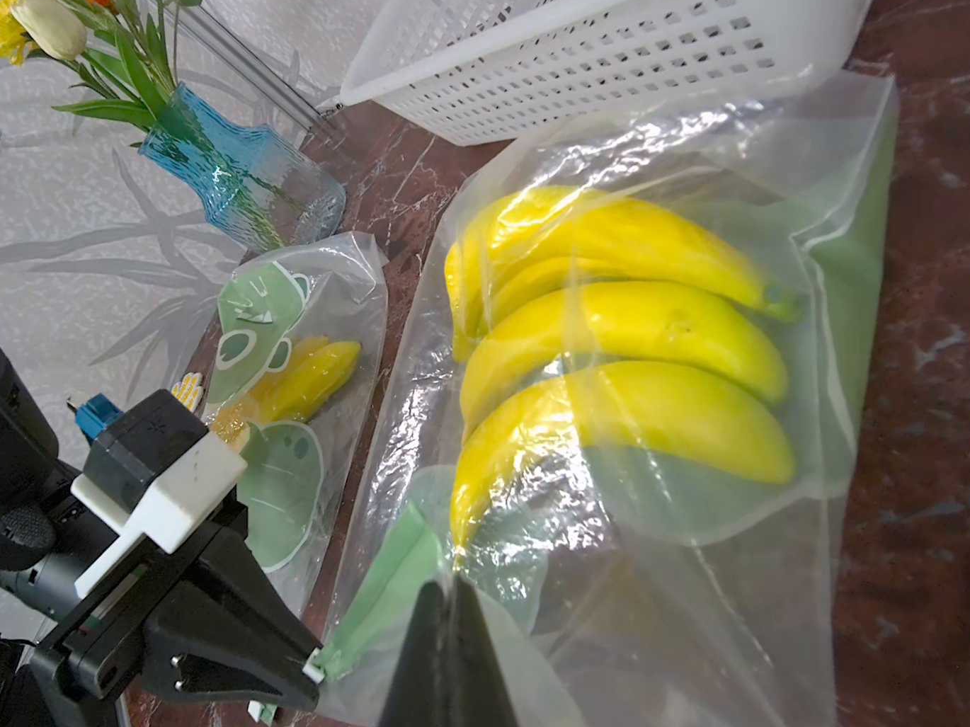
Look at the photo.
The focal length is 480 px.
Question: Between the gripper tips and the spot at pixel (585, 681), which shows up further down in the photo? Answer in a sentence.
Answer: The spot at pixel (585, 681) is further down in the photo.

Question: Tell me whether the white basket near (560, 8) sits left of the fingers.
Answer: no

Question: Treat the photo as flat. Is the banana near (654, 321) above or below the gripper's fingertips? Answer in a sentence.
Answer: In the photo, the banana near (654, 321) is above the gripper's fingertips.

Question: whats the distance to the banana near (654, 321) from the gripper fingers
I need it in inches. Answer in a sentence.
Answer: The gap between the jaw tips and the banana near (654, 321) is about 5.1 in.

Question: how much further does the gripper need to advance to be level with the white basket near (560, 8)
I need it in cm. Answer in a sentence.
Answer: The approach depth from the fingertips to the white basket near (560, 8) is about 17.0 cm.

